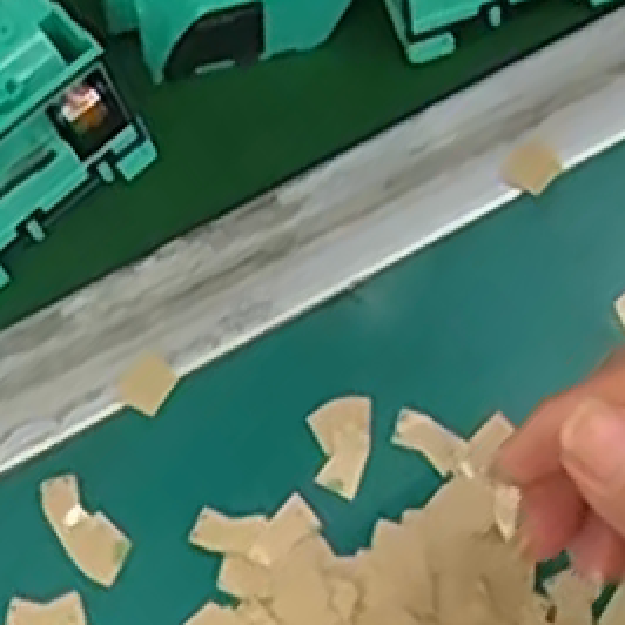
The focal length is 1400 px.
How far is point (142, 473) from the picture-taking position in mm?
379

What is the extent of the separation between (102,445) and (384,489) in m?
0.078

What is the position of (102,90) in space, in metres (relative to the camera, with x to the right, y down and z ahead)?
(-0.059, -0.062, 0.394)

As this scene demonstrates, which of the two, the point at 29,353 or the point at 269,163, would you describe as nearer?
the point at 29,353

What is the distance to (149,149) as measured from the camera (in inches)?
16.30

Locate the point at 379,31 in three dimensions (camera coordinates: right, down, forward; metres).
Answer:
(0.020, -0.085, 0.426)

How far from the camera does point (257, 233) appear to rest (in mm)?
406

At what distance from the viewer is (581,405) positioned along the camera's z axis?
279mm

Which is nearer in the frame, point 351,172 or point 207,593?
point 207,593

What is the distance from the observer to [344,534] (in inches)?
14.83

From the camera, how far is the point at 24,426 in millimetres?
386

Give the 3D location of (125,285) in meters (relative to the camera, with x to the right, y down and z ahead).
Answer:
(-0.054, -0.008, 0.402)

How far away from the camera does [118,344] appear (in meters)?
0.394

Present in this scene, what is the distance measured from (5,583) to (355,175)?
15.2cm

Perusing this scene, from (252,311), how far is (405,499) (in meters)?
0.069

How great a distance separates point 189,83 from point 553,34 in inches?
4.44

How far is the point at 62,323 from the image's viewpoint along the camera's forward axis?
40.0 centimetres

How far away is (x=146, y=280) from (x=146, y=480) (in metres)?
0.059

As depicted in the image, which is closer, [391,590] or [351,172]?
[391,590]

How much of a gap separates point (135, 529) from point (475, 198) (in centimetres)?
13.7

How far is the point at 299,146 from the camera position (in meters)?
0.444
